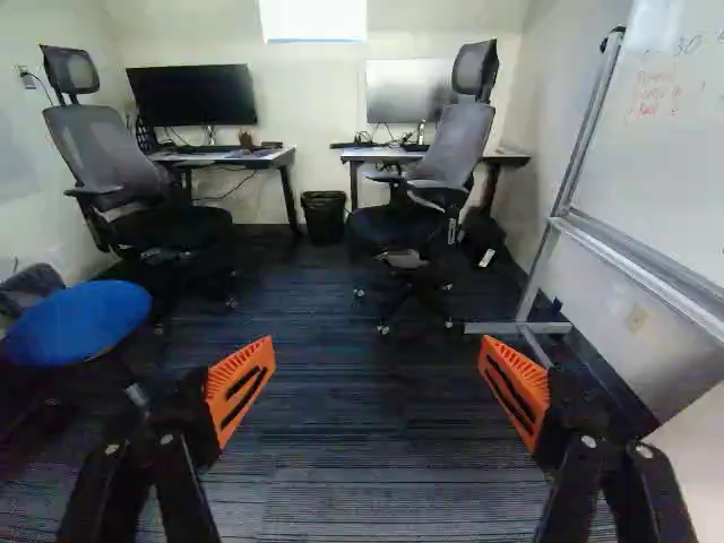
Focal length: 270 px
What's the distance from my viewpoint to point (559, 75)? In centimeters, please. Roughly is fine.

147 centimeters.

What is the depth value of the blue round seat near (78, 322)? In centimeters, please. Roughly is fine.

65 centimeters.

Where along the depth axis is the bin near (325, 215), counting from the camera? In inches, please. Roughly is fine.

89 inches.

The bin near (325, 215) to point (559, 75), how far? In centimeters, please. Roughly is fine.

175 centimeters.

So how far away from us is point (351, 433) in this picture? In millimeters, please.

992 millimeters.

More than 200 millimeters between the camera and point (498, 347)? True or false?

False.

